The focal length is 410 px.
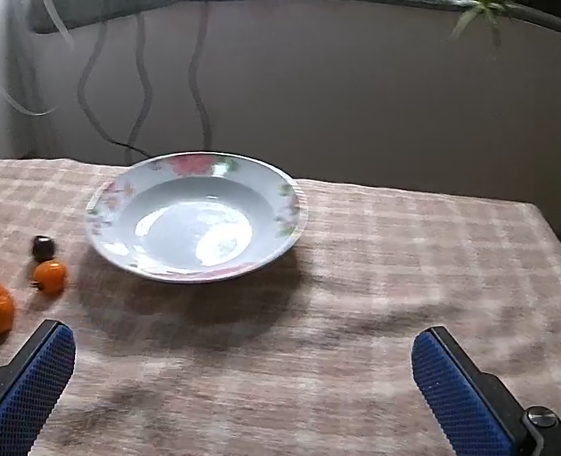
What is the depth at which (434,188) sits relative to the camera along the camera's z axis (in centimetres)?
74.4

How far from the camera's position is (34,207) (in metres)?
0.36

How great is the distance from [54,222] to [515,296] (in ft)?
1.38

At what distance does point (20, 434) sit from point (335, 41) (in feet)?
2.12

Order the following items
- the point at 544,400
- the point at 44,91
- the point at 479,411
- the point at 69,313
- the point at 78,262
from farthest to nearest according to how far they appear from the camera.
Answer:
the point at 44,91
the point at 78,262
the point at 69,313
the point at 544,400
the point at 479,411

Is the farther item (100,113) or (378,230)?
(100,113)

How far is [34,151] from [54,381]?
0.82 metres

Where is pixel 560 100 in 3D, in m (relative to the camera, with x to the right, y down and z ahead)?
(0.535, -0.230, 0.613)

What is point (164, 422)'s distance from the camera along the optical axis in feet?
0.67

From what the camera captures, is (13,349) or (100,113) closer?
(13,349)

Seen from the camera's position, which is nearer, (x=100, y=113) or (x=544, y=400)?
(x=544, y=400)

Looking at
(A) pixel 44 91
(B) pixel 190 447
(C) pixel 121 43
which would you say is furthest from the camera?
(A) pixel 44 91

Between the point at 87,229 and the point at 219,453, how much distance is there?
19.2 cm

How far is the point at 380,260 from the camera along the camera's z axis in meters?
0.34

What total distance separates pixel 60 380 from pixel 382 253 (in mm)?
291

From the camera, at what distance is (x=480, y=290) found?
0.31 meters

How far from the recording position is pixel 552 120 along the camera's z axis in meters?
0.64

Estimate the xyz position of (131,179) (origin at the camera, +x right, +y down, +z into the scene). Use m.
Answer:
(-0.137, -0.044, 0.359)

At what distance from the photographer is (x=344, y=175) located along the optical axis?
739 mm

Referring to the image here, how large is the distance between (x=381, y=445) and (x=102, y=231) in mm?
250

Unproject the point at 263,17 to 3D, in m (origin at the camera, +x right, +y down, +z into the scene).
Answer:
(-0.021, -0.327, 0.579)

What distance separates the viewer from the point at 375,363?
25.2cm

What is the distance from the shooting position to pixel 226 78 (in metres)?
0.64
